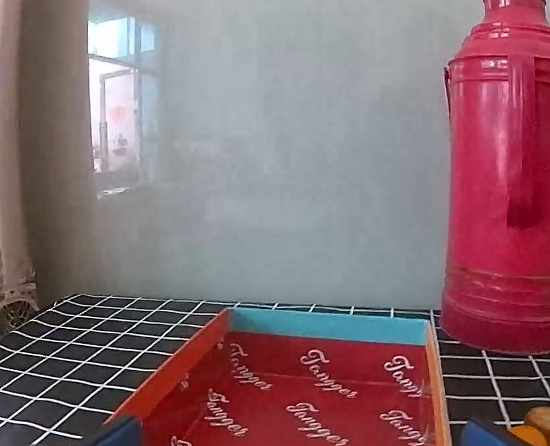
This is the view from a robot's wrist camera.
Please report the distance between the lens and pixel <126, 184>. I need it in centimeters.
65.6 centimeters
Quick one: depth of the box at <317, 425>? I need it in centimeters.
31.4 centimeters
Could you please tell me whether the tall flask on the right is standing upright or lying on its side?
The tall flask is standing upright.
pixel <357, 175> further than 99 centimeters from cam
no
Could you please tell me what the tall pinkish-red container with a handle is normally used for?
Keeping drinks or water hot
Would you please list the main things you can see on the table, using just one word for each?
Flask, box, tablecloth
Range to pixel <324, 90>? I need it in centimeters.
57.9 centimeters
